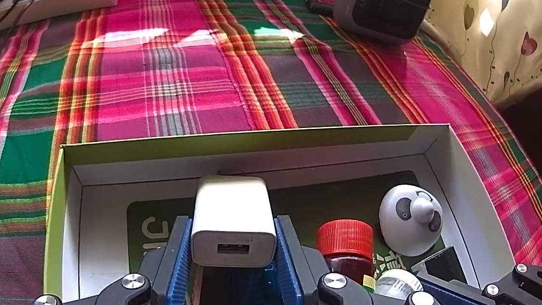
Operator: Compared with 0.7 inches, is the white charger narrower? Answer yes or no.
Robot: no
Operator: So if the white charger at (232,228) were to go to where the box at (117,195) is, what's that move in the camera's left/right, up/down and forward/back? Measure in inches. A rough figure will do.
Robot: left by 2 inches, up by 0 inches, forward by 1 inch
